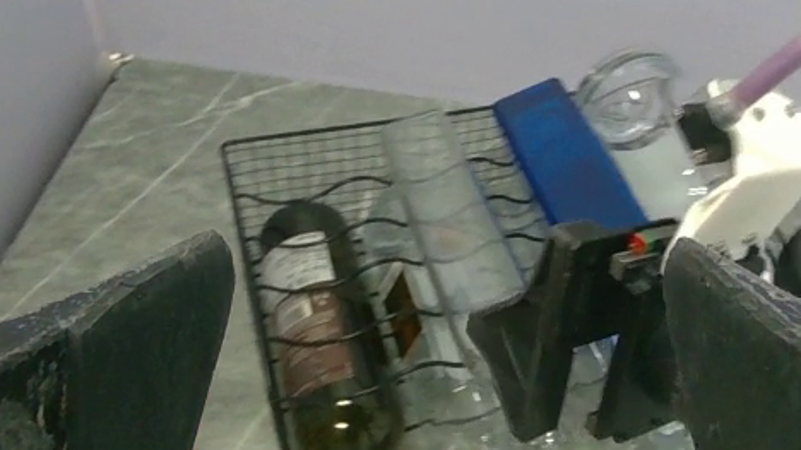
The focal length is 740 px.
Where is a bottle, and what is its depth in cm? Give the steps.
Position in the image: (341, 392)
Edge pixels: (287, 398), (387, 373)
Span in the image = sqrt((387 - 287)**2 + (398 - 373)**2) = 103 px
Real span ~ 6.9 cm
Distance = focal length * real span / span in the image = 740 * 6.9 / 103 = 49.6 cm
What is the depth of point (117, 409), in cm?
9.9
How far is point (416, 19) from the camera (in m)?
0.746
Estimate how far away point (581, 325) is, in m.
0.293
